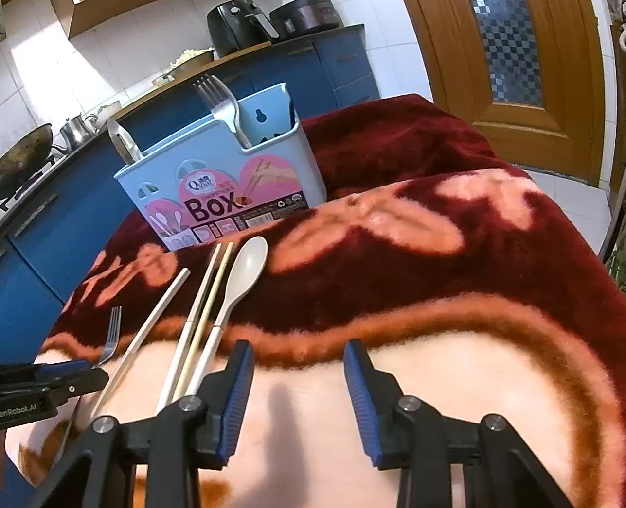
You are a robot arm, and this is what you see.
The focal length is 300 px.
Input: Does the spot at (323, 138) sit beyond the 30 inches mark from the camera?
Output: no
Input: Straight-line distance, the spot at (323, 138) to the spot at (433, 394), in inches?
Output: approximately 14.5 inches
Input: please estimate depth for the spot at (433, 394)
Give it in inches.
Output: approximately 4.3 inches
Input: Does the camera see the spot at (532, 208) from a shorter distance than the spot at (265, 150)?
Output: yes
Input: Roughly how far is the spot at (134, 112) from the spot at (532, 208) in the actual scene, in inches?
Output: approximately 32.3 inches
